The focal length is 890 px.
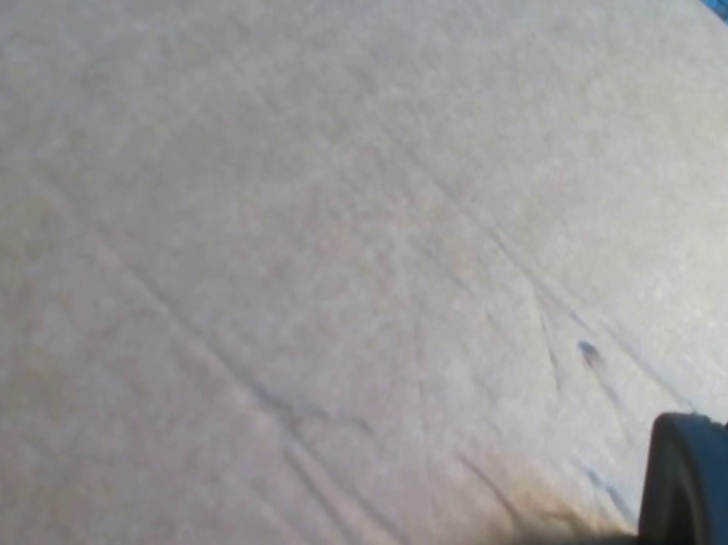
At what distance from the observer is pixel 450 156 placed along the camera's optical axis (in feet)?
0.60

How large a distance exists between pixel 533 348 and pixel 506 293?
0.01 m

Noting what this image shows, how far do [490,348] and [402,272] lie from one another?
0.067ft

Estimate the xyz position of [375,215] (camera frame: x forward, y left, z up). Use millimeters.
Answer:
(164, -2, 11)

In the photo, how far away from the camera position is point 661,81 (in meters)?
0.24

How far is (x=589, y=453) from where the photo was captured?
150mm

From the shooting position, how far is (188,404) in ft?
0.41

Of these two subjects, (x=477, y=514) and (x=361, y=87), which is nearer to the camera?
(x=477, y=514)

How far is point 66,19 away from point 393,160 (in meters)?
0.06

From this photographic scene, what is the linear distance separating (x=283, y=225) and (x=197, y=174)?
1.7 centimetres

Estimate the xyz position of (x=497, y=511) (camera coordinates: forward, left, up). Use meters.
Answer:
(0.134, -0.020, -0.036)

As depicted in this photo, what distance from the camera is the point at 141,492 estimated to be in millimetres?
113

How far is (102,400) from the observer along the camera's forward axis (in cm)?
11.9

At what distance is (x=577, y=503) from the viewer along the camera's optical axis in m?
0.14

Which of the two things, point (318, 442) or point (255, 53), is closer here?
point (318, 442)

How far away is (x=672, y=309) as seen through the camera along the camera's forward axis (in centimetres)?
18.4

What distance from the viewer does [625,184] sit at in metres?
0.21

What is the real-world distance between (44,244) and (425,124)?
0.283 feet

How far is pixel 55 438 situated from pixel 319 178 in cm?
7.0

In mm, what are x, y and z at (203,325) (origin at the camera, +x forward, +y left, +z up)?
(133, 24, -8)
